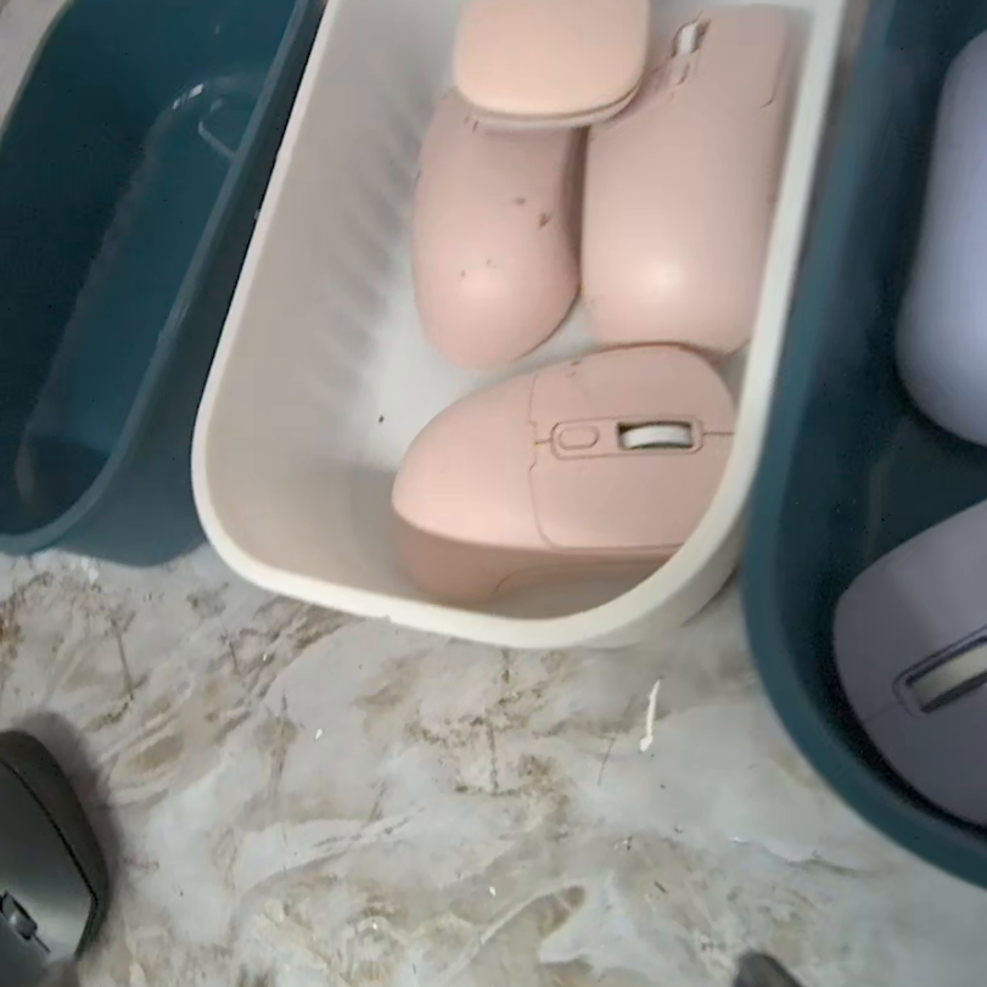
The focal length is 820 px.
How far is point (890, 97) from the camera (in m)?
0.184
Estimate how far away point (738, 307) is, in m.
0.225
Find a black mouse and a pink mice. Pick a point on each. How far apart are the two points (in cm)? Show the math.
Black mouse: pixel (9, 839), depth ≈ 29.8 cm
Pink mice: pixel (561, 478), depth ≈ 21.8 cm
Gap across the image ≈ 22.0 cm
Depth gap = 29.8 - 21.8 = 8.0 cm
Straight-line distance = √(gap across the image² + depth gap²) = √(22.0² + 8.0²) = 23.4 cm
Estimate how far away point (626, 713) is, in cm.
22.9
